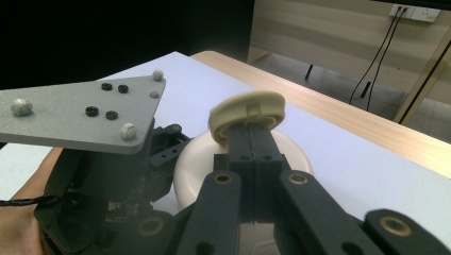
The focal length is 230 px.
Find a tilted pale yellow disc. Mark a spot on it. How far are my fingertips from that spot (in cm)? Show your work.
Where the fingertips would meet: at (243, 140), depth: about 11.2 cm
Tilted pale yellow disc: at (247, 112), depth: about 9.9 cm
Ahead = object depth - fingertip depth = 9.9 - 11.2 = -1.3 cm
Right of the fingertips: about 0.1 cm
Down from the fingertips: about -1.3 cm
Distance = sqrt(ahead^2 + right^2 + down^2) = sqrt((-1.3)^2 + 0.1^2 + (-1.3)^2) = 1.8 cm
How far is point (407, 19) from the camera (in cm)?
104.4
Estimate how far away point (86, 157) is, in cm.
9.4
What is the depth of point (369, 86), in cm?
151.4
